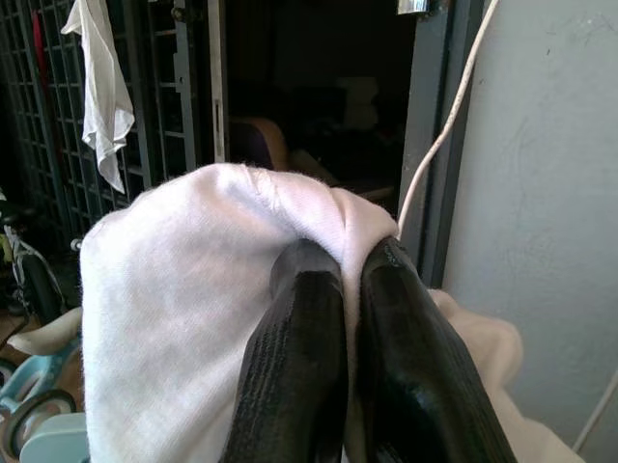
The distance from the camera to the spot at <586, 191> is 54.1 cm.
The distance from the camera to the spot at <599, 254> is 55.2 cm.
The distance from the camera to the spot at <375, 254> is 7.7 cm.
